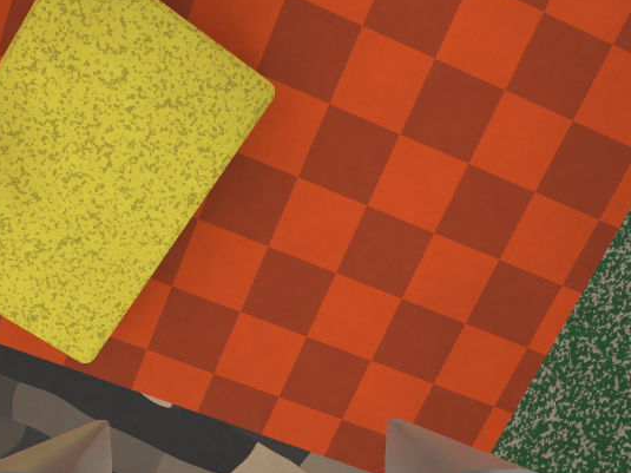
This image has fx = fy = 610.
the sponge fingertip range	97 millimeters
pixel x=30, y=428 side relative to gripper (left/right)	Left
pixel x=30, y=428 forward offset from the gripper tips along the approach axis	83 millimeters
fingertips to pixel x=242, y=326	2 millimeters to the left; 2 millimeters up; 83 millimeters forward
